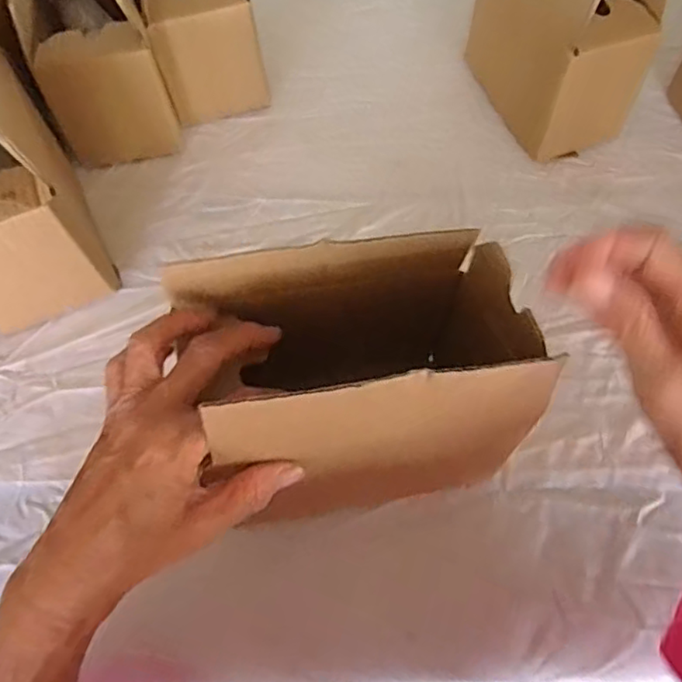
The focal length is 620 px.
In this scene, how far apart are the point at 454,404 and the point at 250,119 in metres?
0.41

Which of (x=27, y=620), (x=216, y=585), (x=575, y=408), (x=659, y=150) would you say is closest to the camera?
(x=27, y=620)

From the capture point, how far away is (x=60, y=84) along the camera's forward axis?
0.51 metres

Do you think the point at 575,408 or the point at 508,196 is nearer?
the point at 575,408

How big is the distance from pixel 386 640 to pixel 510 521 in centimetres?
10.7

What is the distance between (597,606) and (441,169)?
36.3 centimetres

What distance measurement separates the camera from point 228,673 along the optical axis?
397 millimetres

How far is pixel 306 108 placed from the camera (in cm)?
60.1

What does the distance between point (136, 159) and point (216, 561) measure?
381 millimetres

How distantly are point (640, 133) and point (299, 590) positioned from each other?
1.670 feet

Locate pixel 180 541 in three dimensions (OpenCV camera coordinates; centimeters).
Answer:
(-7.0, 8.5, 28.5)

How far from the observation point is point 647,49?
473 millimetres

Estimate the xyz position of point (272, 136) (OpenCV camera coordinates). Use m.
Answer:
(-0.066, -0.199, 0.586)

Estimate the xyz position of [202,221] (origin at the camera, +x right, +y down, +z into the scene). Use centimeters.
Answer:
(-12.2, -10.7, 54.4)

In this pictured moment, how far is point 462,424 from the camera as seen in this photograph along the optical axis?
327mm

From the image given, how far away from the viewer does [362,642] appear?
405 millimetres

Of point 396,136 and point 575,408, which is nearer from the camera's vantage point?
point 575,408

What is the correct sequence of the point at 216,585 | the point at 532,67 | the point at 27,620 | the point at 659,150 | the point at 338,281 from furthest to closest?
the point at 659,150
the point at 532,67
the point at 216,585
the point at 338,281
the point at 27,620

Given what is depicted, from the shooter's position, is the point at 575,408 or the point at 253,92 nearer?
the point at 575,408

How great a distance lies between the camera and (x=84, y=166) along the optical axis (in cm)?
58.0

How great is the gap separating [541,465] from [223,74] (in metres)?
0.44

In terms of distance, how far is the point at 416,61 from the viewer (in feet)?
2.06

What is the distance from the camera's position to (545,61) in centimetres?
48.6
